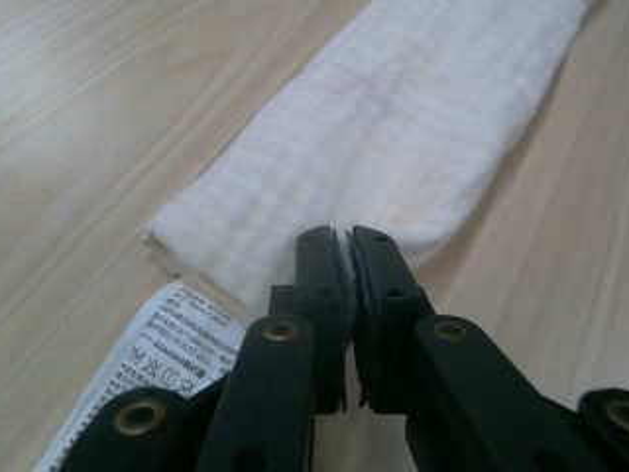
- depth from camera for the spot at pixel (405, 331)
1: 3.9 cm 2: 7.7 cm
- 2
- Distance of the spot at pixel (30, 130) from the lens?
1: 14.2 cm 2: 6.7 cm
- 1
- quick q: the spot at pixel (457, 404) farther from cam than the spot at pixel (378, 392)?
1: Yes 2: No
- 2
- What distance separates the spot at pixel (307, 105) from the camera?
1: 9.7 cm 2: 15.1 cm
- 2
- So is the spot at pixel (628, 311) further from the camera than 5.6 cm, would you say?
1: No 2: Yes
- 2
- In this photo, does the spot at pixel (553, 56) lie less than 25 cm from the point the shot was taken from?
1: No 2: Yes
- 2
